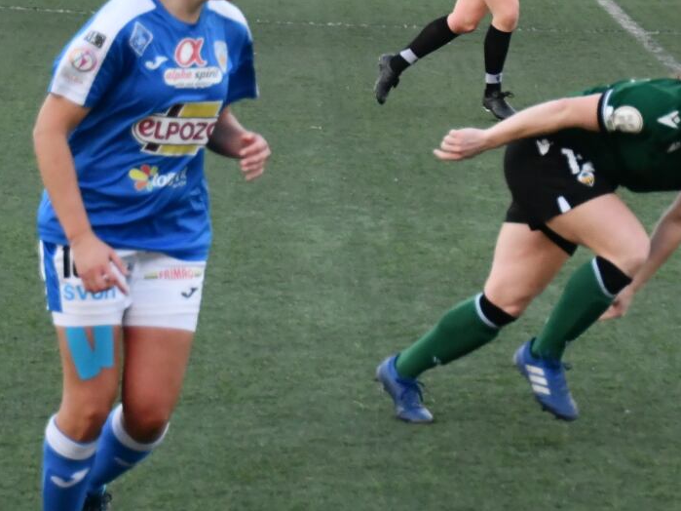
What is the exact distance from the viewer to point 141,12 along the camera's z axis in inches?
169

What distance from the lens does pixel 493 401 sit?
6462 mm

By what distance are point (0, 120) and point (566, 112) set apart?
6.02 metres

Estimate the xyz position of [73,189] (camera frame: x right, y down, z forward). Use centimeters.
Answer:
(-61, -15, 423)

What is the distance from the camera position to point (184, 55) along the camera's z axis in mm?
4369

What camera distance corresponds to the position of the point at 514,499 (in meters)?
5.55

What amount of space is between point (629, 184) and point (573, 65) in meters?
7.32

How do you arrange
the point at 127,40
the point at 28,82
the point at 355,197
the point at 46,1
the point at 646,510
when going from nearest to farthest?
the point at 127,40, the point at 646,510, the point at 355,197, the point at 28,82, the point at 46,1

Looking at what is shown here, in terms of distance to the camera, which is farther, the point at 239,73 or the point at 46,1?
the point at 46,1

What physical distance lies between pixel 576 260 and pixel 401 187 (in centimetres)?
159

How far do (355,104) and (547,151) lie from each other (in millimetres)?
5933

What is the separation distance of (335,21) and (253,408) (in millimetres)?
9102

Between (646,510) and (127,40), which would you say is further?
(646,510)

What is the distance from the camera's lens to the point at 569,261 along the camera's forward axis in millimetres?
8222

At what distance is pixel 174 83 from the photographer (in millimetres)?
4363

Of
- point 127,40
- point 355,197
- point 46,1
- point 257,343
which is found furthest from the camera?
point 46,1

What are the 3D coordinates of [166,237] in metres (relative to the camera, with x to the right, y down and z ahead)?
(-0.42, -0.04, 4.50)

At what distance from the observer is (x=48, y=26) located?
14378 millimetres

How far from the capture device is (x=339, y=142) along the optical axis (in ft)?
34.9

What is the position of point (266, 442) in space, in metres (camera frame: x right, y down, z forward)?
(-0.24, 0.60, 5.99)

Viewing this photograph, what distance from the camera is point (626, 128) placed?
18.1ft

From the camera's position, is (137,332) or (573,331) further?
(573,331)

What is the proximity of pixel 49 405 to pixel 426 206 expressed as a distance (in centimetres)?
338
